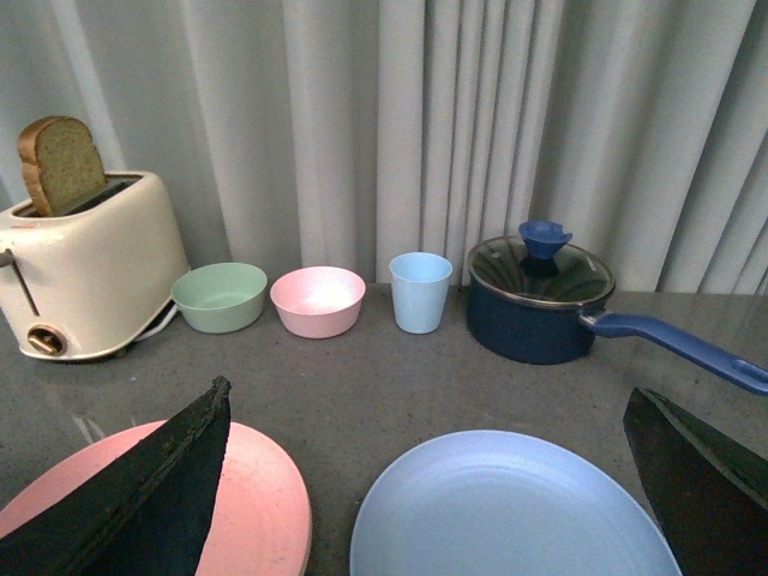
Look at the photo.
Only counting the approach direction, the light blue plate near column 484, row 503 is forward of the fingertip plane by 7 in.
The gap from the gripper tips to the pink plate near column 259, row 534 is around 12 in.
Going by the hand-eye camera, the hand must shift toward the light blue plate near column 484, row 503 down.
To line the gripper up with the light blue plate near column 484, row 503, it needs to move 3 in to the right.
